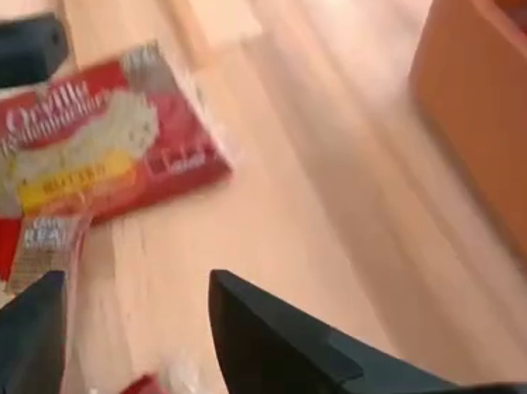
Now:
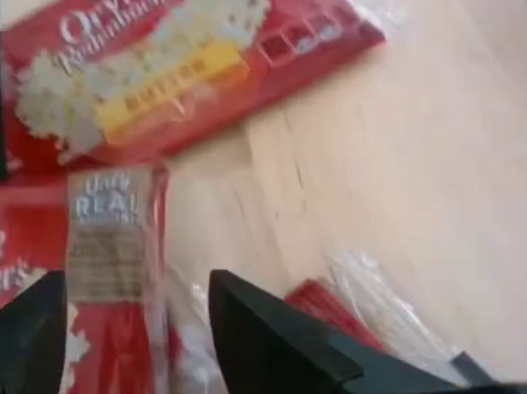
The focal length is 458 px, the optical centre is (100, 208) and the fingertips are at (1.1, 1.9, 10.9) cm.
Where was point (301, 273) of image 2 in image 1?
[142, 367]
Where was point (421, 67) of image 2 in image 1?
[255, 197]
